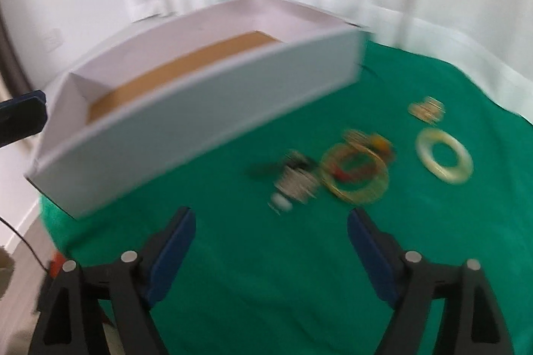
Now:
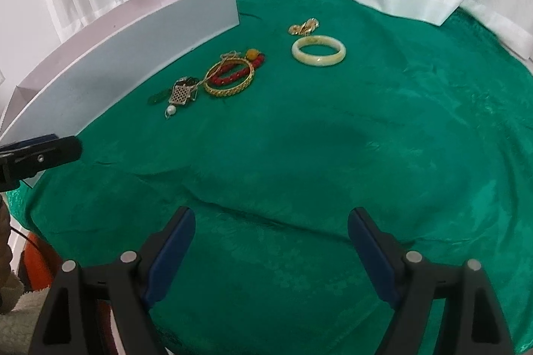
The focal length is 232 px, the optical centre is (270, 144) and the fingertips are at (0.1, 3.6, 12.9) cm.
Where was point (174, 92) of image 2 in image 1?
[286, 177]
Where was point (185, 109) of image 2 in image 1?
[301, 208]
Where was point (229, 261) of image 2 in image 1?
out of view
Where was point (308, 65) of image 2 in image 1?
[435, 177]
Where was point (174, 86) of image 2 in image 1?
[284, 166]
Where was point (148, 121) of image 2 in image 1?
[247, 206]
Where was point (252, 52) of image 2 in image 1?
[379, 140]
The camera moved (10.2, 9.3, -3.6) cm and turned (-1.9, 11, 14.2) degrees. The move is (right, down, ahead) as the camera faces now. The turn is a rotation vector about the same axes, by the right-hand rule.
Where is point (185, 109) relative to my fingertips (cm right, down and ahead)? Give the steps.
In image 1: (301, 208)
Lens distortion: small
Without the rotation = (301, 208) rotated by (1.9, -11, -14.2) degrees = (270, 195)
Disparity in y = 195 − 109 = 86 px
Pixels from centre = 195 − 144 = 51 px
Depth = (focal length × move down − pixels from centre × move ahead) ÷ disparity = (232 × 9.3 − 51 × (-3.6)) ÷ 86 = (2157.6 − (-183.6)) ÷ 86 = 2341.2 ÷ 86 = 27.2 cm
Right of the camera ≈ -10.6 cm
Down from the camera ≈ -4.4 cm
From the fingertips = (right, down, depth) − fingertips = (-10.6, -4.4, 27.2) − (0.1, 3.6, 12.9) = (-10.7, -8.0, 14.3) cm
Between the fingers? no
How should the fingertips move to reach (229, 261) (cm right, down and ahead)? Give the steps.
In image 1: out of view, so can't triangulate
Depth by eye ≈ 15.0 cm
Right of the camera ≈ -3.0 cm
Down from the camera ≈ 8.4 cm
From the fingertips = (right, down, depth) − fingertips = (-3.0, 8.4, 15.0) − (0.1, 3.6, 12.9) = (-3.1, 4.8, 2.1) cm
Between the fingers? no
